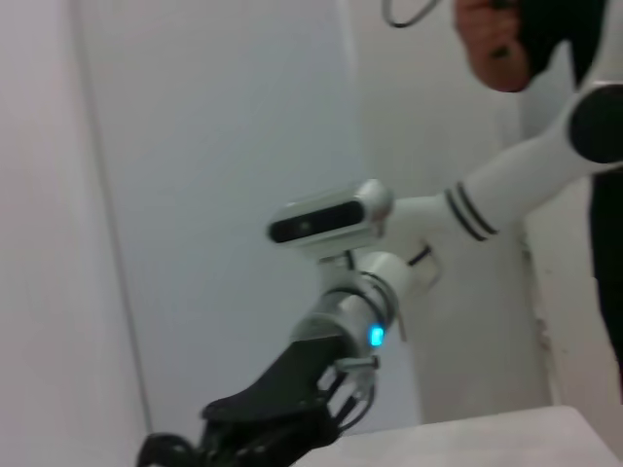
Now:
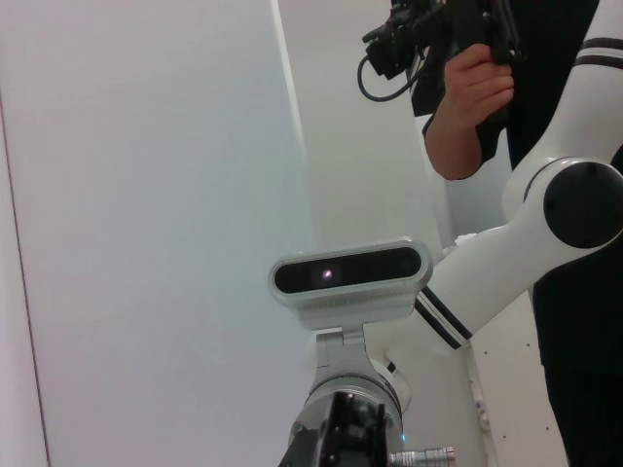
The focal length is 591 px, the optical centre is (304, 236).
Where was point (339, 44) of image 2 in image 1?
out of view
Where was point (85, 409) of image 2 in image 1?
[167, 315]
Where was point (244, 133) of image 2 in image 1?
[297, 62]
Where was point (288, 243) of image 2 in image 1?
[340, 166]
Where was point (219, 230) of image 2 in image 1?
[276, 155]
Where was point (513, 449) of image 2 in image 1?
[573, 363]
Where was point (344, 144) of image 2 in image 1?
[405, 64]
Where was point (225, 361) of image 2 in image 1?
[285, 274]
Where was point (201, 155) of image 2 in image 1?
[257, 84]
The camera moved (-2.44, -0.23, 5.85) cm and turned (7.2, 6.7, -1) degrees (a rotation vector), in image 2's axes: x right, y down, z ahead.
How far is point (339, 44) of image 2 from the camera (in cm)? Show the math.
In image 1: out of view, so can't triangulate
Estimated depth ≈ 176.1 cm
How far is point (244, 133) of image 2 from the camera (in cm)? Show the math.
In image 1: (297, 62)
Lens distortion: small
Corrected for the turn = (297, 62) rotated by (-7.2, -6.7, 1) degrees = (231, 139)
Parallax in x = 231 - 244 = -13 px
Pixels from centre = 231 - 304 = -73 px
Depth = (focal length × move right - pixels from centre × move ahead) / parallax = (591 × (-2.44) - (-73) × 5.85) / (-13) = (-1442.04 - (-427.05)) / (-13) = -1014.99 / (-13) = 78.1 cm
